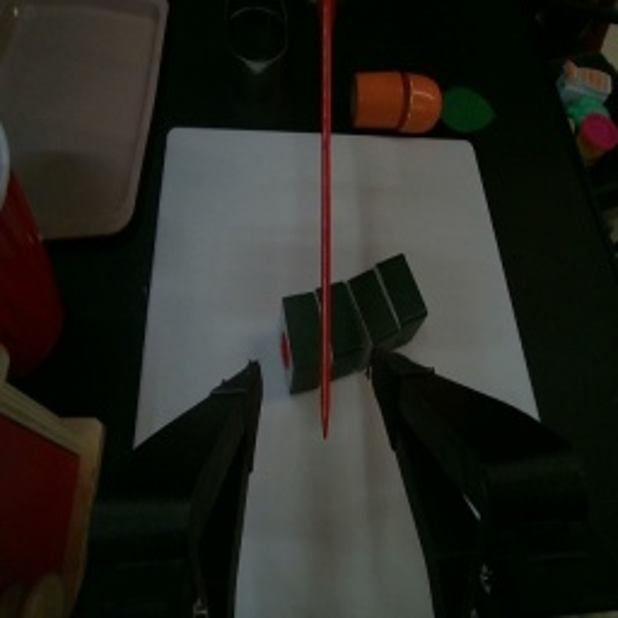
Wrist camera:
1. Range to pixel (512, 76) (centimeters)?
44.5cm
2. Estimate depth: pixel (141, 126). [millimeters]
354mm
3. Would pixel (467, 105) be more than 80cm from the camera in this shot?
Nope
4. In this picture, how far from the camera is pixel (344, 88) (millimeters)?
412mm
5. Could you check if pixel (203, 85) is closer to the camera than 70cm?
Yep
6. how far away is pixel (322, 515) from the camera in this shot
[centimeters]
25.3cm
